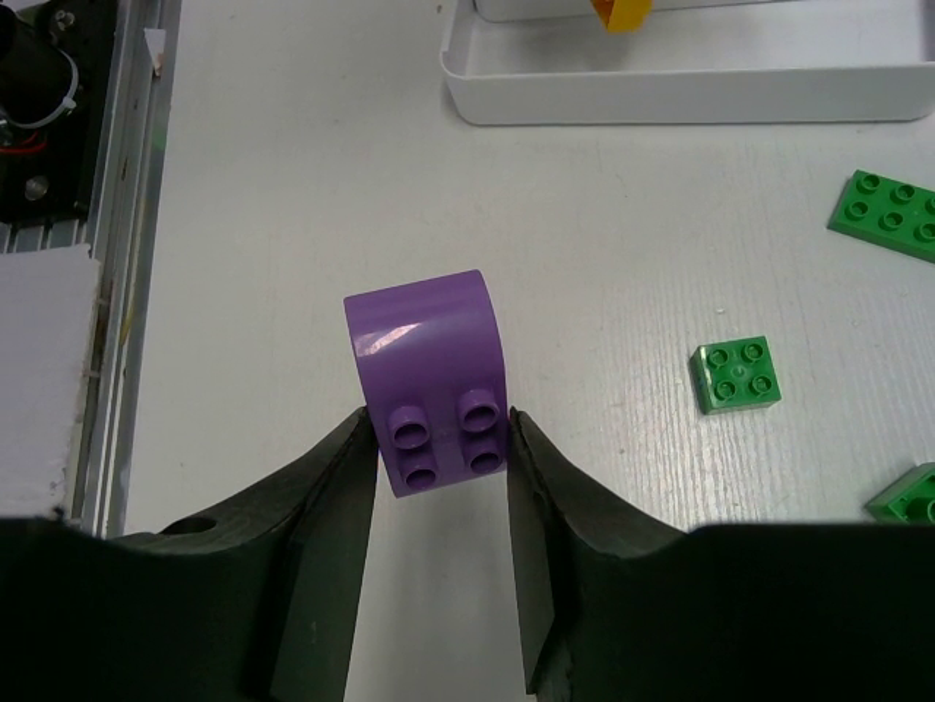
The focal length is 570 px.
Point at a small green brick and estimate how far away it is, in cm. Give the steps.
Pixel: (735, 376)
Edges: (730, 341), (740, 409)
Apparent size = √((740 − 730)² + (409 − 341)²) = 69 px
Physical size ≈ 3.3 cm
Depth = focal length × physical size / apparent size = 570 × 3.3 / 69 = 27.3 cm
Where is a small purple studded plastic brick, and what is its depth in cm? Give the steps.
Pixel: (424, 337)
Edges: (365, 398), (502, 368)
Apparent size = √((502 − 365)² + (398 − 368)²) = 140 px
Physical size ≈ 3.0 cm
Depth = focal length × physical size / apparent size = 570 × 3.0 / 140 = 12.2 cm
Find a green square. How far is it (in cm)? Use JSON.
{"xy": [907, 503], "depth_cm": 24.5}
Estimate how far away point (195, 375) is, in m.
0.356
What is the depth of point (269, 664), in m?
0.069
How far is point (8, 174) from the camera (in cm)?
42.1
